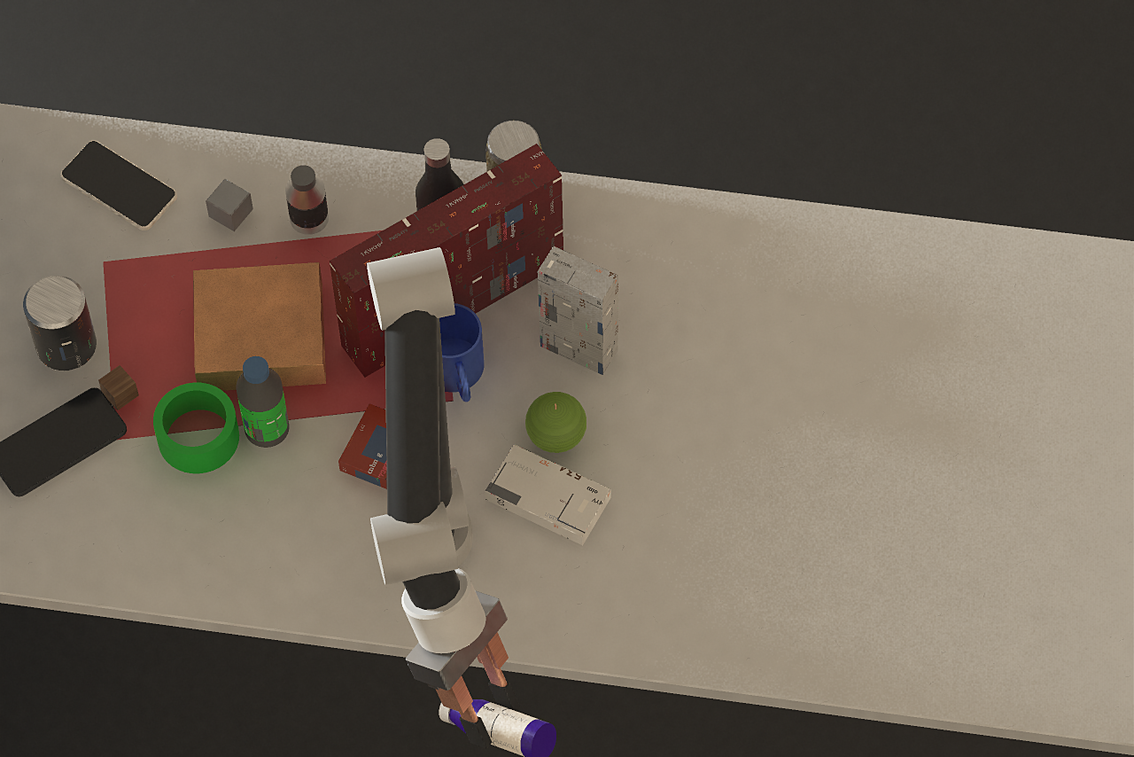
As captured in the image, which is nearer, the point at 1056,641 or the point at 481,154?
the point at 1056,641

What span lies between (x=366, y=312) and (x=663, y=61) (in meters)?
1.515

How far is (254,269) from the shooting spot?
405.9cm

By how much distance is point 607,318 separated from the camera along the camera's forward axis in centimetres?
393.9

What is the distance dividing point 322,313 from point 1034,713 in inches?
38.57

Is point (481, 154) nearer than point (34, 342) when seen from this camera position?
No

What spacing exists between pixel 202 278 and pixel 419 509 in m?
0.798

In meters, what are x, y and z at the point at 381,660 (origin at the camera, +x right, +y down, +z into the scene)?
(-0.268, 0.407, 4.810)

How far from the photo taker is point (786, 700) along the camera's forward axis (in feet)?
12.566

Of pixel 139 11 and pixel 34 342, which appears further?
pixel 139 11

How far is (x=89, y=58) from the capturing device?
5.332 metres

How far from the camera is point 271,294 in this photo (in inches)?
159.12

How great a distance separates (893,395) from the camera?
13.185ft

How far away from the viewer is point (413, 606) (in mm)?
3419

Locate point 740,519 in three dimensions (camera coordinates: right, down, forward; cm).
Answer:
(20.5, 16.7, 393.9)

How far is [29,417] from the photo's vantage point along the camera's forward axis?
4019mm

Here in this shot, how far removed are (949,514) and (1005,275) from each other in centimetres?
34.1
